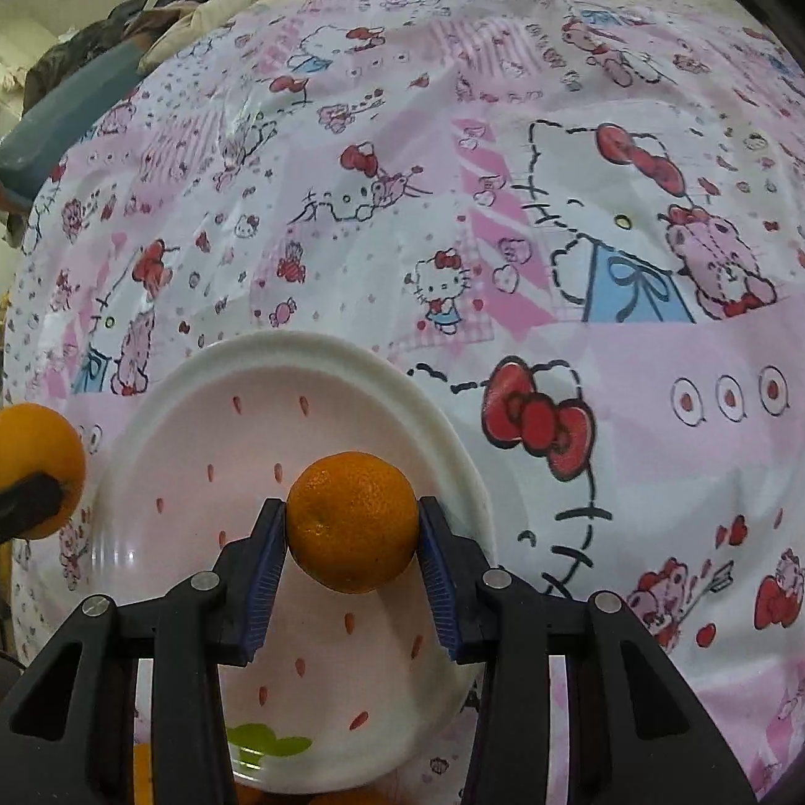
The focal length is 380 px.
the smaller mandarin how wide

3.8 centimeters

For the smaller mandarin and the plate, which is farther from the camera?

The plate

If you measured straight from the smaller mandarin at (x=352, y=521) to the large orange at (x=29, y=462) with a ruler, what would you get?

12.8 centimeters

